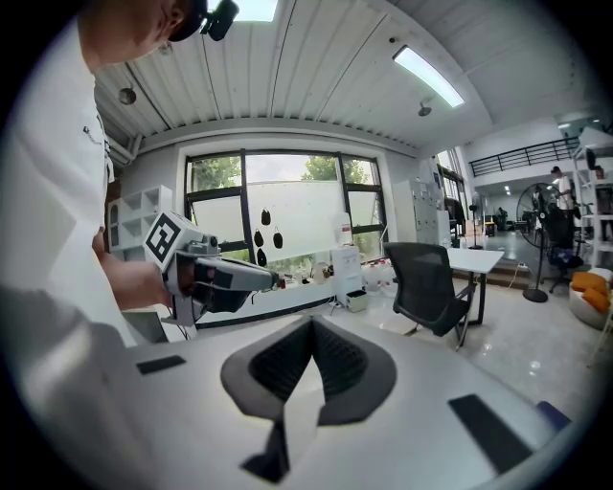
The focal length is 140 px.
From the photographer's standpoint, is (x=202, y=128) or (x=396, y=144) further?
(x=396, y=144)

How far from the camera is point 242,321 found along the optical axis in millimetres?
1801

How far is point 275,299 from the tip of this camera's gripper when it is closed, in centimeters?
203.0

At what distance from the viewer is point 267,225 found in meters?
2.194

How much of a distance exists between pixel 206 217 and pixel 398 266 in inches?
98.11

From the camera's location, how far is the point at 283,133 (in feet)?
6.191

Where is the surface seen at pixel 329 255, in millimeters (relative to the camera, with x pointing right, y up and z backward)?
(330, -224, -2521)

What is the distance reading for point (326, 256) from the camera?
8.204ft

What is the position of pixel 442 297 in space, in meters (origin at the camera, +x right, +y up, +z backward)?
(0.777, -0.326, -0.653)

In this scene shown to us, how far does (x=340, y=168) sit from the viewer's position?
247.3 centimetres

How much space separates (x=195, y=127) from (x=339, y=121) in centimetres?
221.3

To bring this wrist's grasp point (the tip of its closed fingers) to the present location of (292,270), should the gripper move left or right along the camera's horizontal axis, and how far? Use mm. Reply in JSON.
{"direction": "left", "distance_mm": 298}

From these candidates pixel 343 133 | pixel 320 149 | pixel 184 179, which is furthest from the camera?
pixel 320 149

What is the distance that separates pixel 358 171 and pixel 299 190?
1354 millimetres

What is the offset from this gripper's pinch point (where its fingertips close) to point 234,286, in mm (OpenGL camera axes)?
(-85, 0, -49)

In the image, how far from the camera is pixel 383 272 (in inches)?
80.19

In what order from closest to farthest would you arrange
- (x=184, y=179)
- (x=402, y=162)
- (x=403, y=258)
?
(x=403, y=258)
(x=184, y=179)
(x=402, y=162)

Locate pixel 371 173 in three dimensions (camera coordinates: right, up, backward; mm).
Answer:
(1283, 1475, -2800)

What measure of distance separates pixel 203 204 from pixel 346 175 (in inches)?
99.68

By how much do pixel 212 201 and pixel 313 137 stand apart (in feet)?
6.227

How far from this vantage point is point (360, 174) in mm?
2717

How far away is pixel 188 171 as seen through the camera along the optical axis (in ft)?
5.634

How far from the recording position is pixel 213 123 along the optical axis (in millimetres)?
1453

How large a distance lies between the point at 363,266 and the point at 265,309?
66.14 inches

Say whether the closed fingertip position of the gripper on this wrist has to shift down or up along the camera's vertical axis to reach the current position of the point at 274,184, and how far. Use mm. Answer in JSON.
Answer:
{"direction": "up", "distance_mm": 998}

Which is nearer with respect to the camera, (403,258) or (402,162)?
(403,258)

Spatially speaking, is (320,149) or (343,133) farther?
(320,149)
